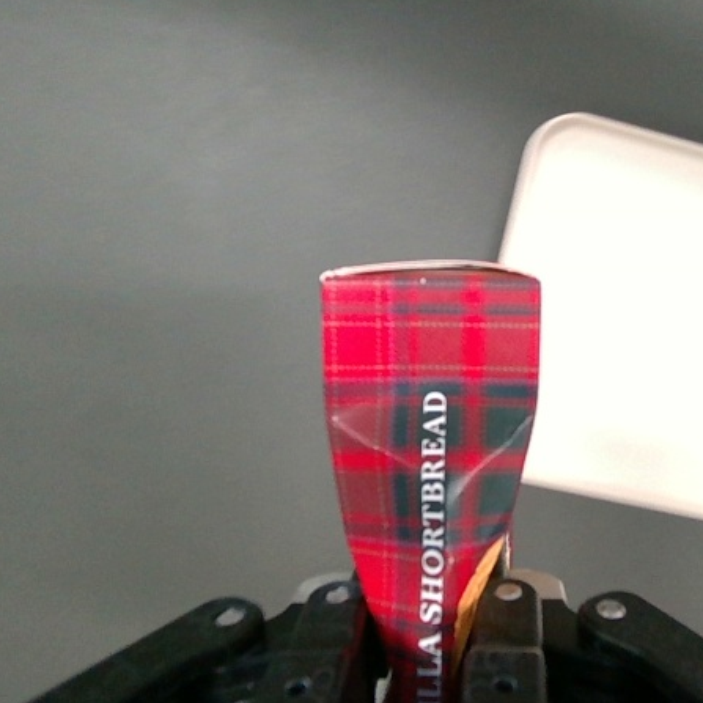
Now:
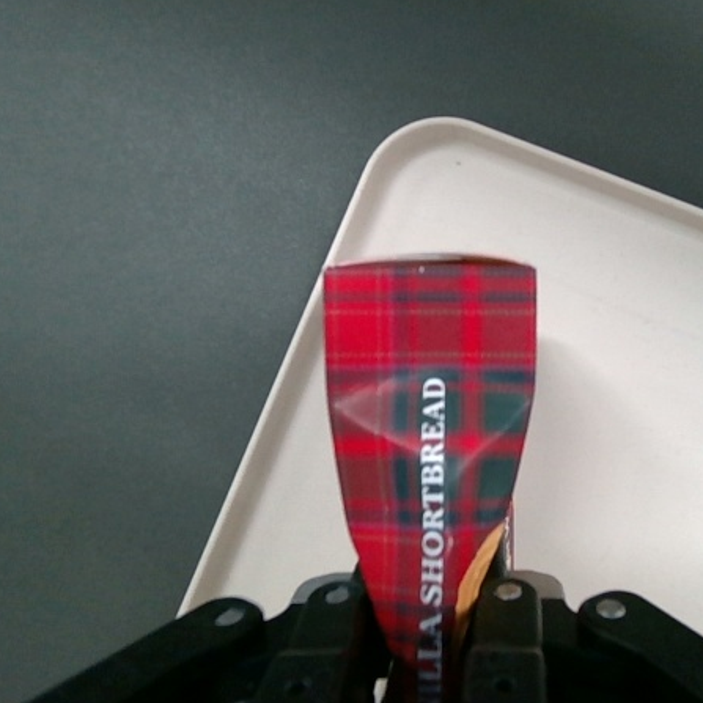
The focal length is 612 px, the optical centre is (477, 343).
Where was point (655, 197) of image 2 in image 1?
[693, 146]
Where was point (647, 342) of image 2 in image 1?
[692, 231]
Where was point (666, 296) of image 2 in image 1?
[701, 203]
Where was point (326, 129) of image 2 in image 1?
[494, 126]
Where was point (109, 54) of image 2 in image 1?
[353, 93]
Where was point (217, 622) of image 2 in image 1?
on the gripper
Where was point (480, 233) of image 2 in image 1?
[594, 180]
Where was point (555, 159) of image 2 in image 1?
[635, 131]
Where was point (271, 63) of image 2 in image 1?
[454, 86]
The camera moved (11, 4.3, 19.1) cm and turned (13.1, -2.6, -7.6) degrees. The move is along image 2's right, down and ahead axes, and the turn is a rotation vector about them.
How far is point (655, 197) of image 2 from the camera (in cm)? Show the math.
In image 1: (693, 146)
Lens distortion: small
Corrected for the turn = (693, 146) rotated by (-13.1, 2.6, 7.6) degrees = (730, 321)
Parallax in y = 321 − 197 = 124 px
Pixels from centre = 321 − 343 = -22 px
Depth = (focal length × move down − pixels from centre × move ahead) / parallax = (612 × 4.3 − (-22) × 19.1) / 124 = (2631.6 − (-420.2)) / 124 = 3051.8 / 124 = 24.6 cm
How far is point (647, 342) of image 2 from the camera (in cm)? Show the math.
In image 1: (692, 231)
Lens distortion: small
Corrected for the turn = (692, 231) rotated by (-13.1, 2.6, 7.6) degrees = (725, 402)
Parallax in x = 725 − 647 = 78 px
Pixels from centre = 725 − 477 = 248 px
Depth = (focal length × move right − pixels from centre × move ahead) / parallax = (612 × 11 − 248 × 19.1) / 78 = (6732 − 4736.8) / 78 = 1995.2 / 78 = 25.6 cm
